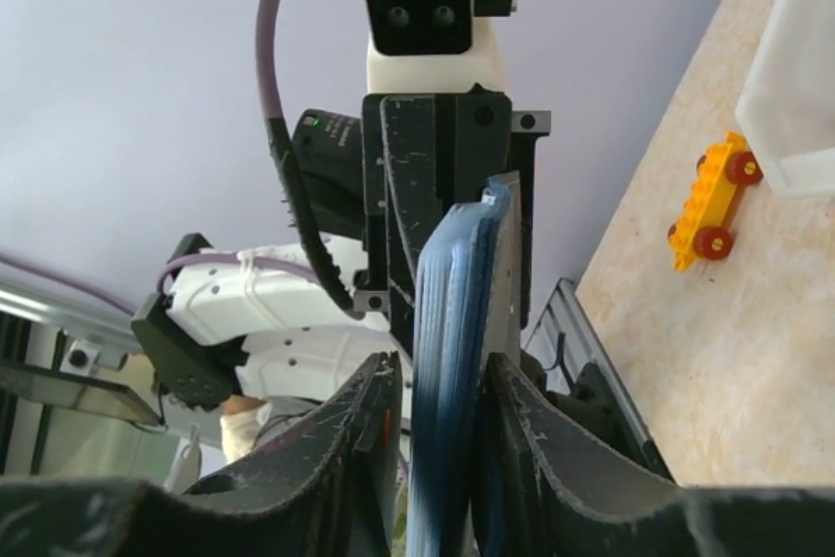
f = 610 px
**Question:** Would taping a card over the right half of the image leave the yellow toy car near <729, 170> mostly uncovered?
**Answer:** no

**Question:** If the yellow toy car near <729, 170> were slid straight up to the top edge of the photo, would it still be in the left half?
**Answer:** no

